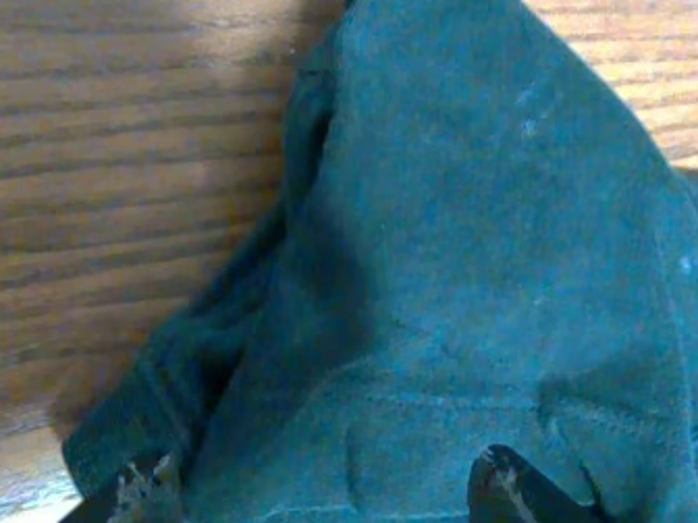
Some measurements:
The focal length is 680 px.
What's the z-distance of the spot at pixel (514, 349) from the camera?
Answer: 5.7 in from the camera.
Depth of the spot at pixel (125, 194) from the viewer?
Answer: The camera is 4.7 in from the spot at pixel (125, 194).
How much extra depth does the spot at pixel (547, 194) have over the spot at pixel (183, 169)?
Answer: 0.9 in, approximately.
